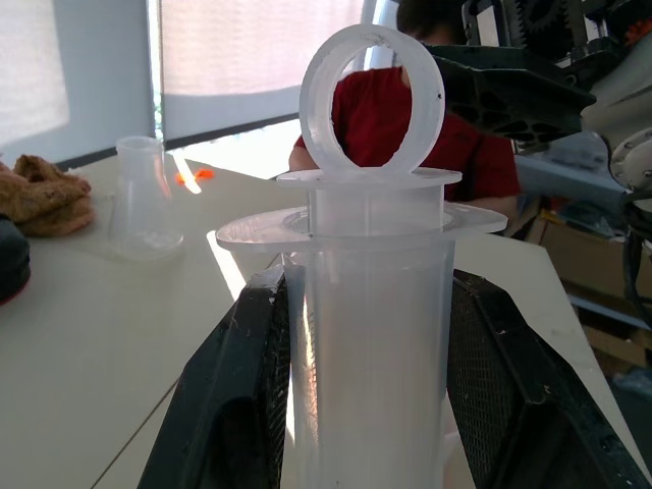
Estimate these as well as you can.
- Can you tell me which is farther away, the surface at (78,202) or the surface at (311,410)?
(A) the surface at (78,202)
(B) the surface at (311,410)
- A
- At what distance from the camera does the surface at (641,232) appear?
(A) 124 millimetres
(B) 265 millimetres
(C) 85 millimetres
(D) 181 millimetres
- B
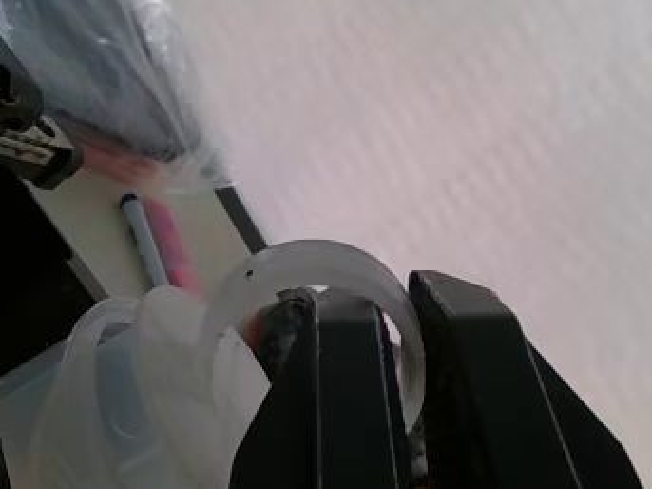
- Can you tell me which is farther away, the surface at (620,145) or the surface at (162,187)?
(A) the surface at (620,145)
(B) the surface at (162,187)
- A
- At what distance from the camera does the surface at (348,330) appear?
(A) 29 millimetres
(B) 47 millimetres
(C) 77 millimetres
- C
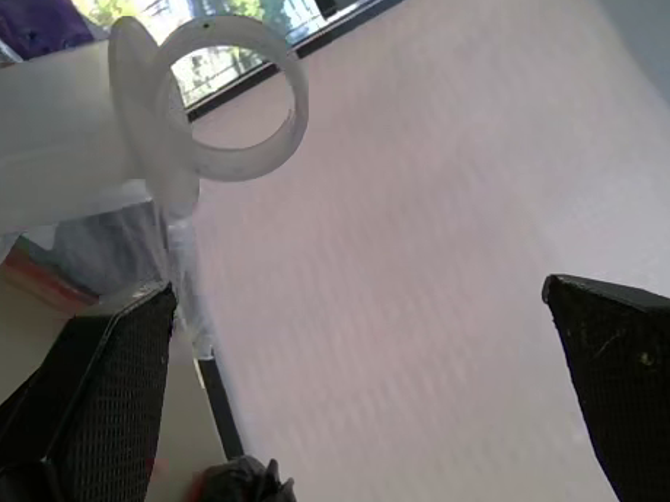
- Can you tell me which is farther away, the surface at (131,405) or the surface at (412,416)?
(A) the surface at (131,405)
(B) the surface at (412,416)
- B
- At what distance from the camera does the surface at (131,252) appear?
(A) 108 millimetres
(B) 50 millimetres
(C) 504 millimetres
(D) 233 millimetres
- C
